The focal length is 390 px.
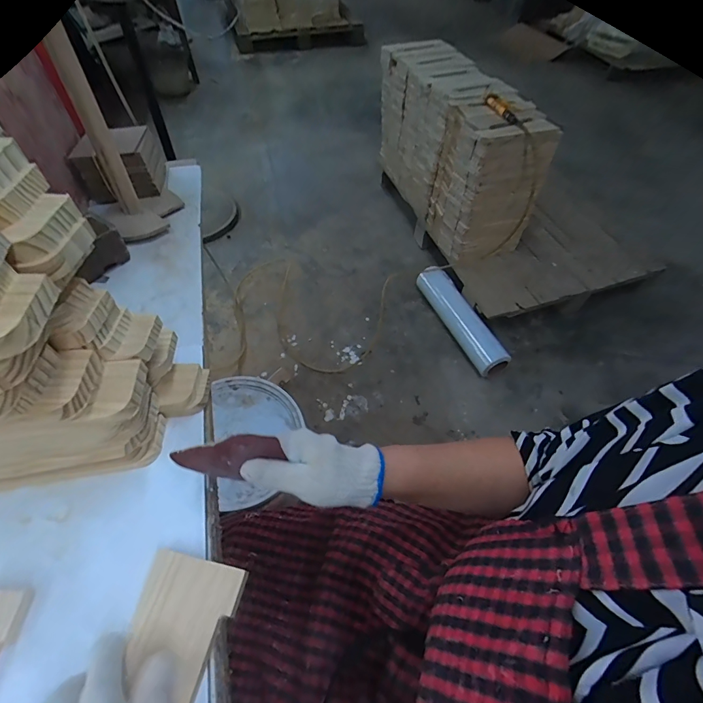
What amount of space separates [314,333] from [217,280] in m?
0.413

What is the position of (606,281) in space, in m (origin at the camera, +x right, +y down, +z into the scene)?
(0.921, -0.253, 1.392)

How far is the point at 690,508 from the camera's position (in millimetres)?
183

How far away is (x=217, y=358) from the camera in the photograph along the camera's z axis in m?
1.301

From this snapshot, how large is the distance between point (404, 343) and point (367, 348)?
0.126 meters

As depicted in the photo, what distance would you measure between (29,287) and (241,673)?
460mm

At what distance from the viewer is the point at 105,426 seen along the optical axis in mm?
306

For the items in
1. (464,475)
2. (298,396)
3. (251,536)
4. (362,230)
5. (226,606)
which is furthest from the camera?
(362,230)

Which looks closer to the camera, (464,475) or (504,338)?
(464,475)

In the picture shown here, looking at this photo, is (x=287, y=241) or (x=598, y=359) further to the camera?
(x=287, y=241)

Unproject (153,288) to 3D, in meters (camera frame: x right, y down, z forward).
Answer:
(-0.284, -0.091, 0.555)

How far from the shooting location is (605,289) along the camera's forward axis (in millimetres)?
1375

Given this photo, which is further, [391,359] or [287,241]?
[287,241]

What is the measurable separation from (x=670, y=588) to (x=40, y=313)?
1.180ft

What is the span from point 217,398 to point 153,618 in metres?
0.600

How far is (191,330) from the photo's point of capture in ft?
1.644

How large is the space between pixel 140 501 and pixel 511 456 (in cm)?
35.8

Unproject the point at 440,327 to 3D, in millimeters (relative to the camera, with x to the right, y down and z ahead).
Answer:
(309, -83, 1347)

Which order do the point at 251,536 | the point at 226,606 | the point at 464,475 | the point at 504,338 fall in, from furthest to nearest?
1. the point at 504,338
2. the point at 251,536
3. the point at 464,475
4. the point at 226,606

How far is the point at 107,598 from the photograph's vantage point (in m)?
0.324

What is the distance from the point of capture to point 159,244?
0.620 meters

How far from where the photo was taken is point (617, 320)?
1.359 meters

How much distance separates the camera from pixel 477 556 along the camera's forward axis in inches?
11.01
